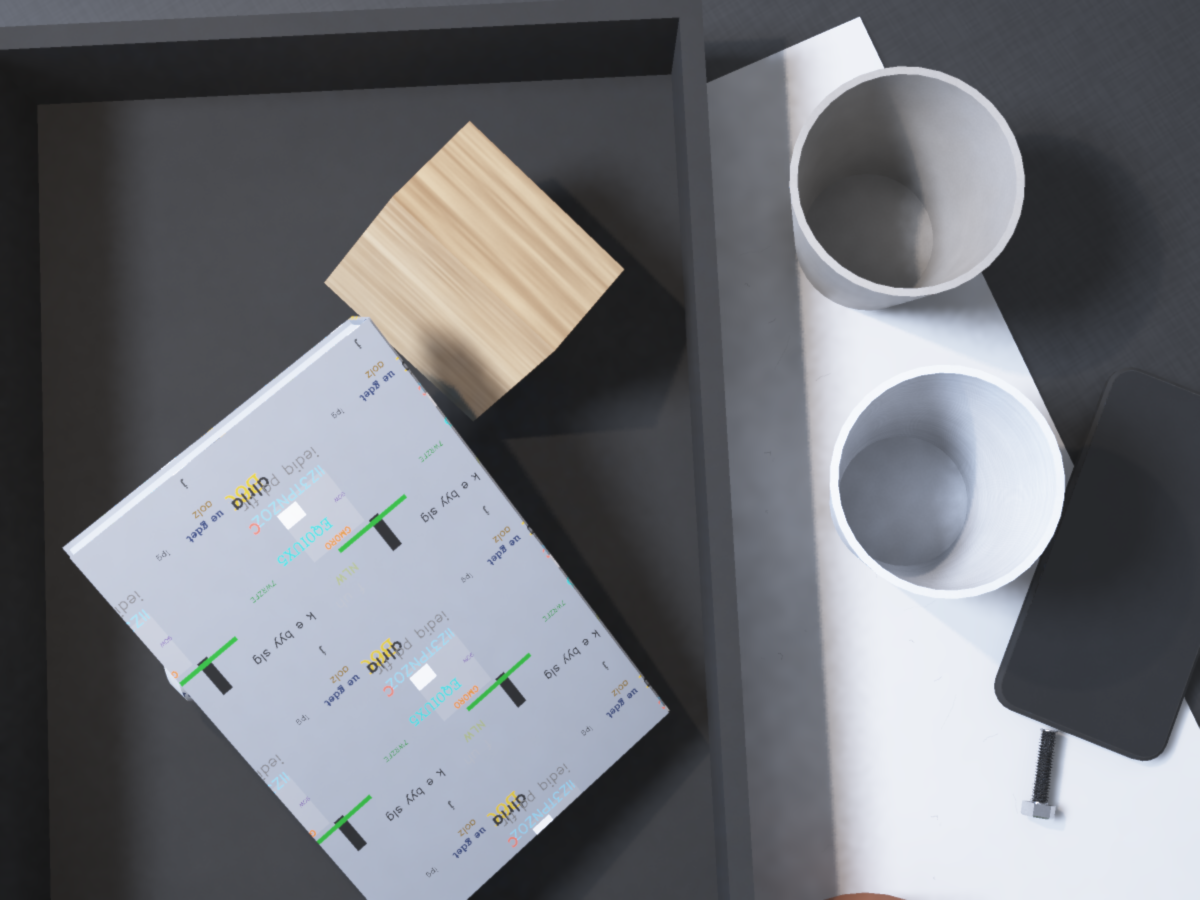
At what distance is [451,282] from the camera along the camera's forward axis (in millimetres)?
678

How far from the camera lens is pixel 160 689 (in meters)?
0.749

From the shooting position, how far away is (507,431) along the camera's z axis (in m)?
0.762

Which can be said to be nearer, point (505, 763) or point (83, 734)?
point (505, 763)

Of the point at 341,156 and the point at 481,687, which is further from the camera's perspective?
the point at 341,156

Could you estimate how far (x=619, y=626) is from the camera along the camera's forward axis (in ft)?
2.470

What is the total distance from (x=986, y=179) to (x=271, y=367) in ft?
1.027

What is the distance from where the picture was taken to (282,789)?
2.139 feet

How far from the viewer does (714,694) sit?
0.700m

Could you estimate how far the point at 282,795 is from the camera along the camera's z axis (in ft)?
2.139

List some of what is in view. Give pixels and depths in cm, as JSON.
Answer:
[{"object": "cup", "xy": [946, 482], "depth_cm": 75.9}, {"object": "block", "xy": [473, 272], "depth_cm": 66.7}]

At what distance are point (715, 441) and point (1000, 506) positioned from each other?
0.125 meters

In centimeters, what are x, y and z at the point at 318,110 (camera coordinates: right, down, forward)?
(-12.5, -15.0, 77.7)

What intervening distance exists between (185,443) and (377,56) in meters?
0.186

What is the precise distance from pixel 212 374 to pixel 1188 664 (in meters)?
0.438

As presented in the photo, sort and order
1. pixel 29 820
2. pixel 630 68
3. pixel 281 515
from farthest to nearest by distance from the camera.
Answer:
pixel 630 68, pixel 29 820, pixel 281 515

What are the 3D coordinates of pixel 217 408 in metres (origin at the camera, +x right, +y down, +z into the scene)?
(-0.166, -0.018, 0.762)

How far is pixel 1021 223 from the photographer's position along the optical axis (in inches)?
30.63
